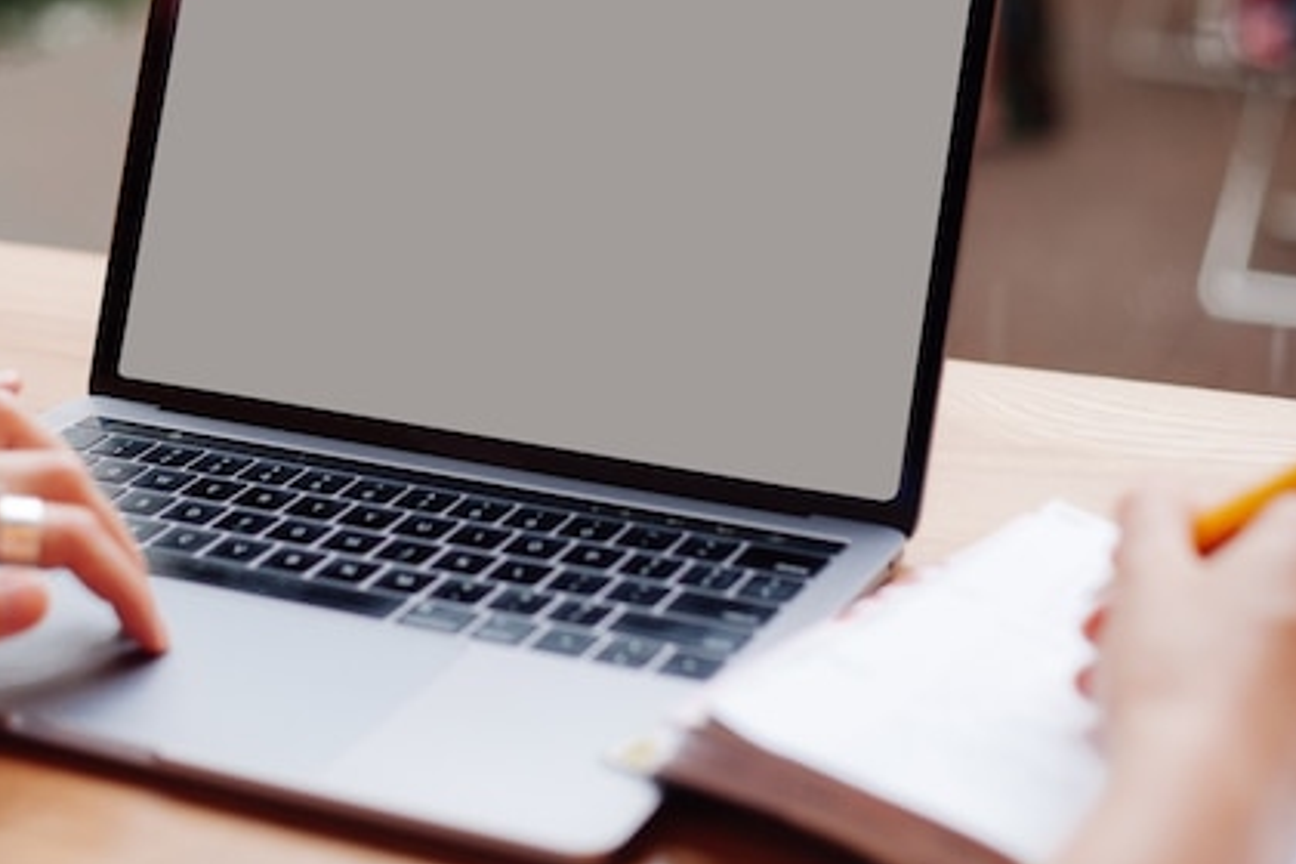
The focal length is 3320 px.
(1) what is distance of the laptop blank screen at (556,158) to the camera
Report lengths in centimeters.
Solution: approx. 114.1 centimeters
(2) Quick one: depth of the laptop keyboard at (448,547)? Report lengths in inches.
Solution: approx. 41.8 inches
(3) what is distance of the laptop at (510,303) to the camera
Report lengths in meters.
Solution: approx. 1.139 meters
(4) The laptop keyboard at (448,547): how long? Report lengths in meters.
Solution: approx. 0.237 meters
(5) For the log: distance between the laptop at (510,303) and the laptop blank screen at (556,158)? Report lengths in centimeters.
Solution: approx. 5.2 centimeters
